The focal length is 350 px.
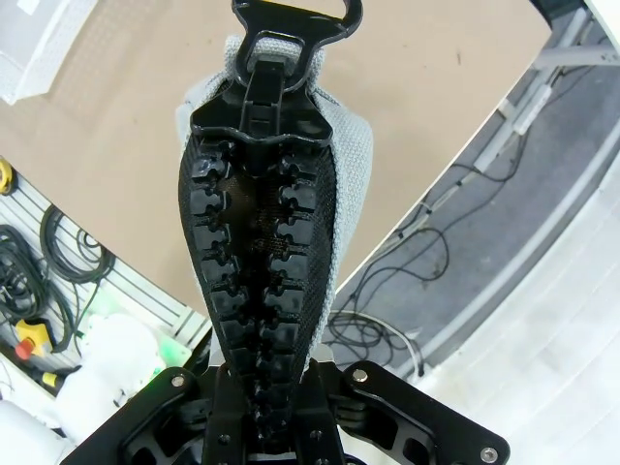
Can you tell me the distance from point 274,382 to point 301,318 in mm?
18

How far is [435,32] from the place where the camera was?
0.33 metres

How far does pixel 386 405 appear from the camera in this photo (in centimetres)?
9.1

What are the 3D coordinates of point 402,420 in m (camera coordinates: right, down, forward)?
(0.027, 0.049, 0.087)

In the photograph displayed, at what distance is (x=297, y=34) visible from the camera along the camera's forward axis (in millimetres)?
102

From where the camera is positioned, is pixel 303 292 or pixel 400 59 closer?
pixel 303 292

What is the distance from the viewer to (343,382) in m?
0.10

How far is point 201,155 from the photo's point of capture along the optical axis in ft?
0.28

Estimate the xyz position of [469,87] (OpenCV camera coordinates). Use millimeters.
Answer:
(182, -172, 337)

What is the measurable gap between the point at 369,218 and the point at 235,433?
1.139ft

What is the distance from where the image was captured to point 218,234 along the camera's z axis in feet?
0.27

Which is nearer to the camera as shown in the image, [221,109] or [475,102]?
[221,109]

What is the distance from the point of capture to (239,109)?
8.9cm

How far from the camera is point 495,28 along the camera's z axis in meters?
0.30
